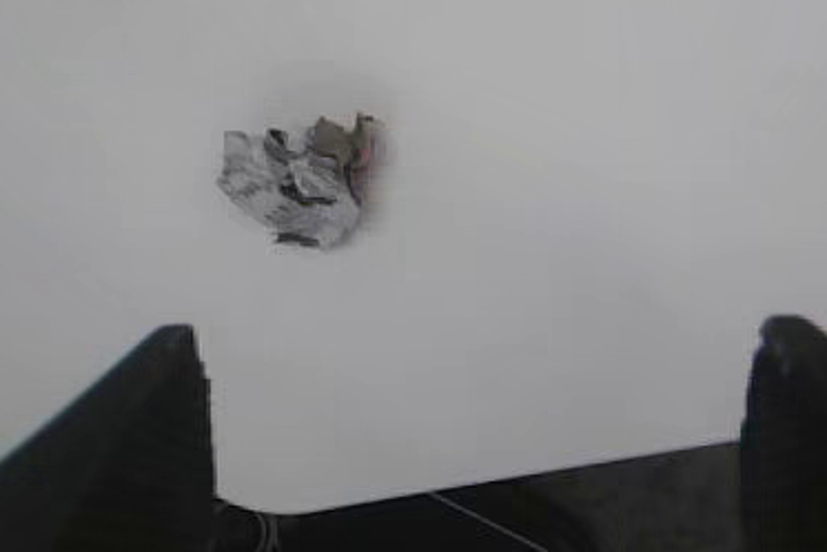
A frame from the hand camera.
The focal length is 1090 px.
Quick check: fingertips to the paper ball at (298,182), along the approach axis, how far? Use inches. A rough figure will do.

Something like 8 in.

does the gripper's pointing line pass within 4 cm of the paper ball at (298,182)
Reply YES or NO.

NO

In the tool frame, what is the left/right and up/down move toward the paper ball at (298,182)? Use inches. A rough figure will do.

Move 2 in to the left and 3 in down.

